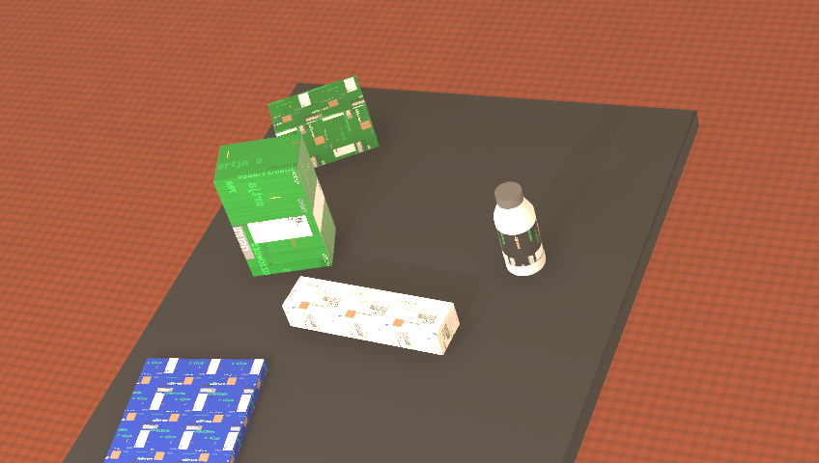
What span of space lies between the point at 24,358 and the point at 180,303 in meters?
1.080

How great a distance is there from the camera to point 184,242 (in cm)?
302.2

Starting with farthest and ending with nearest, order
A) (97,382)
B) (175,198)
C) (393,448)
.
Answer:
(175,198) > (97,382) > (393,448)

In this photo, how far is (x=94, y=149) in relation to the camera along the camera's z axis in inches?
129.80

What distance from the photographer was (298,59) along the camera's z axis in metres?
3.357

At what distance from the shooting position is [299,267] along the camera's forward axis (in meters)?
1.899

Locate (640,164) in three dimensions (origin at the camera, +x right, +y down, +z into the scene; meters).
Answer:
(0.272, -0.079, 1.899)

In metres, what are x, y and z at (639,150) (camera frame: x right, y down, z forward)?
(0.274, -0.096, 1.916)

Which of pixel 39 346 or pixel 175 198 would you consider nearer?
pixel 39 346

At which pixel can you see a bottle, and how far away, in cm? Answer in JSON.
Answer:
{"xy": [518, 231], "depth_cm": 176.4}

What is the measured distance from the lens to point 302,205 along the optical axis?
1830mm

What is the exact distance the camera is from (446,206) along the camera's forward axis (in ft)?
6.312

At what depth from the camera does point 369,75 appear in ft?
10.697

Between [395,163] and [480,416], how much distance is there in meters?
0.435

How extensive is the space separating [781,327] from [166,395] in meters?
1.143

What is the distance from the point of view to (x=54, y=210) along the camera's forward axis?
10.437 ft

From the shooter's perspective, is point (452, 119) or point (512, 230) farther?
point (452, 119)

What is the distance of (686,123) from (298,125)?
18.53 inches
